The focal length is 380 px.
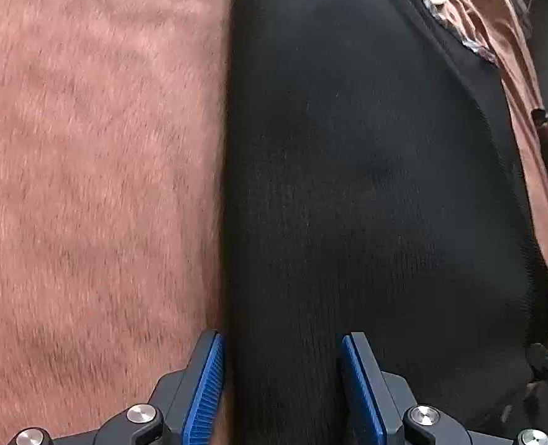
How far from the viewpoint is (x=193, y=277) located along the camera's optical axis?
4.56 inches

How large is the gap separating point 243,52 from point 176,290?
93mm

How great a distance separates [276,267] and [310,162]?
0.04 metres

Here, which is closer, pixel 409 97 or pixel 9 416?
pixel 9 416

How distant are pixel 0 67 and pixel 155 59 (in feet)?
0.19

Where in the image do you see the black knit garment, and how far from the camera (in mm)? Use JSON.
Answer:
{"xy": [363, 159], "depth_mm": 151}

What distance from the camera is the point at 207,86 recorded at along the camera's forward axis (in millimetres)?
139

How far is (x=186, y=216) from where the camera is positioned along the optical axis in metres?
0.12

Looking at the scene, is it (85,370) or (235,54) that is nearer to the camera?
(85,370)

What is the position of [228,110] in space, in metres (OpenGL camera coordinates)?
(-0.017, 0.042, -0.139)

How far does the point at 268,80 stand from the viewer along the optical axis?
0.14m

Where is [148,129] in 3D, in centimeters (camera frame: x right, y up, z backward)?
(-4.2, 3.1, -12.0)

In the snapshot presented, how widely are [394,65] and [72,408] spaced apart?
8.00 inches

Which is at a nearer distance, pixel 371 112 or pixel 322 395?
pixel 322 395

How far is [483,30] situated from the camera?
16.61 inches

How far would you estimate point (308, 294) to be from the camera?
0.12 metres

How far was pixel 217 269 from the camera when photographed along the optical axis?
122mm

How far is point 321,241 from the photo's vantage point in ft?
0.42
